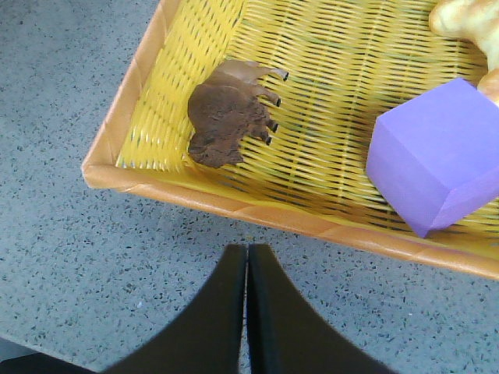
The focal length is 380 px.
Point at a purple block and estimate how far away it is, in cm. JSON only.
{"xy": [433, 156], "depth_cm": 20.6}
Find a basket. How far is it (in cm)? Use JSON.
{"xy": [357, 58], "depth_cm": 31.0}
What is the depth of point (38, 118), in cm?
30.1
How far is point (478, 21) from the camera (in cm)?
28.0
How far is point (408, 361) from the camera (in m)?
0.231
